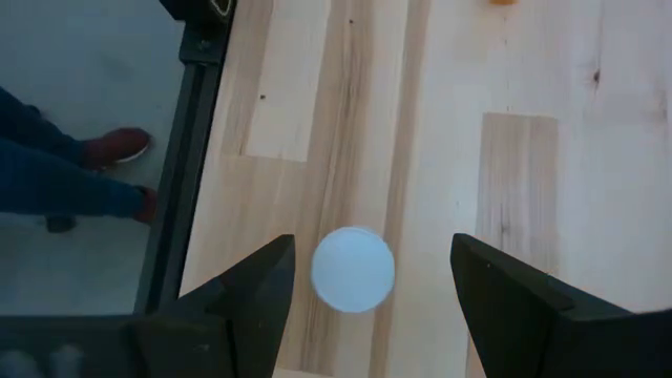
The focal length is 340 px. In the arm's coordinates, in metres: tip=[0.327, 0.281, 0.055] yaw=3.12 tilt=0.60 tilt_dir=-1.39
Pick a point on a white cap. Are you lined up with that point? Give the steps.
White cap: at (353, 260)
Spot straight below the gripper: (374, 247)
Gap right in the image ≈ -0.007 m
Gap up in the image ≈ -0.004 m
Image right, in the arm's axes = (cos(yaw), sin(yaw)) = (cos(3.12), sin(3.12)) = (-1.000, 0.022)
Image up, in the arm's axes = (-sin(yaw), cos(yaw)) = (-0.022, -1.000)
Move = gap right × image right + gap up × image up = -0.007 × (-1.000, 0.022) + (-0.004) × (-0.022, -1.000) = (0.007, 0.004) m
New position = tip + move = (0.327, 0.281) + (0.007, 0.004) = (0.334, 0.285) m
Length of the move = √(0.007² + 0.004²) = 0.008 m
Lined up (within 0.02 m)? 0.008 < 0.02, so yes
